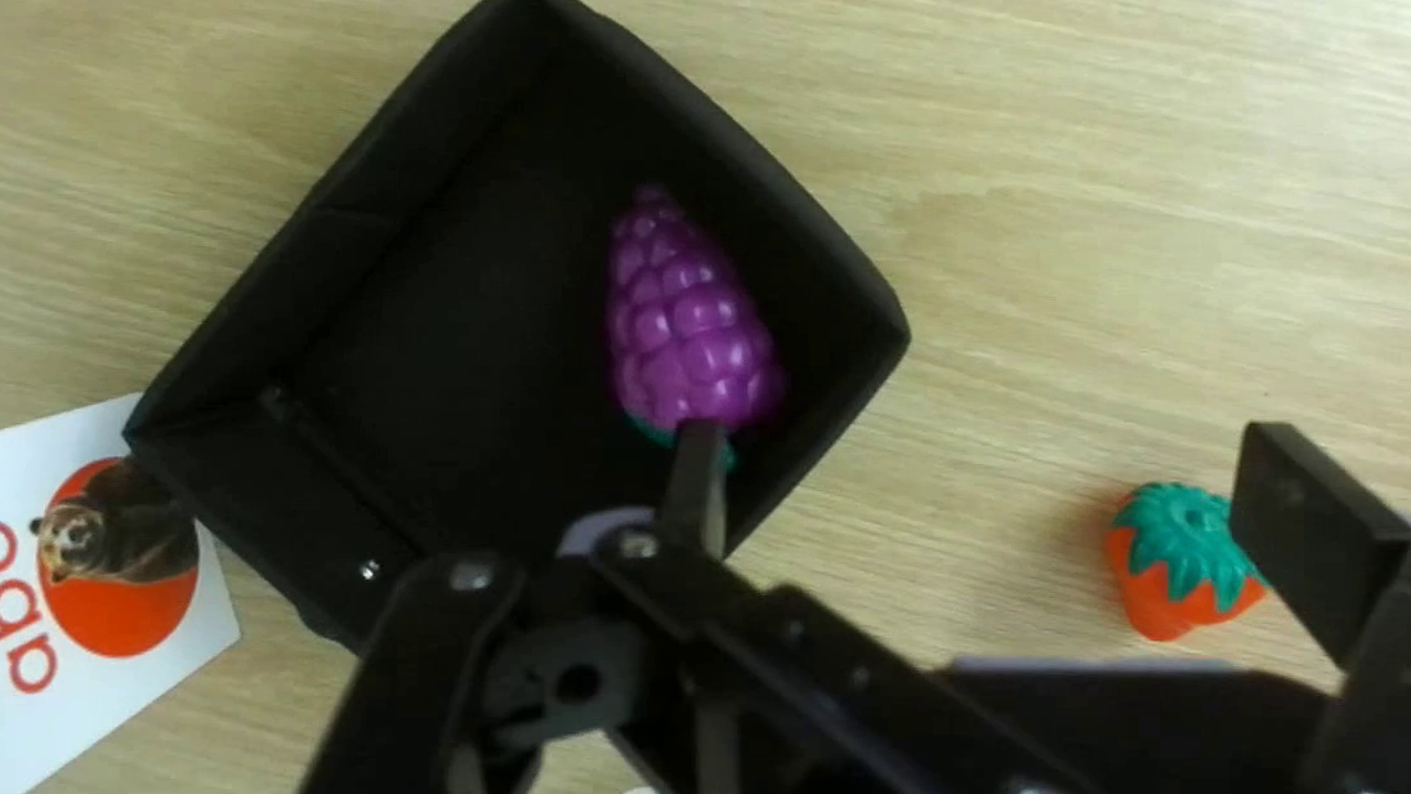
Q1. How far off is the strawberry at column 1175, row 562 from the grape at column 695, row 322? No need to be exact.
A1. 15cm

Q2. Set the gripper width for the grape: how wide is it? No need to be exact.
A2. 4cm

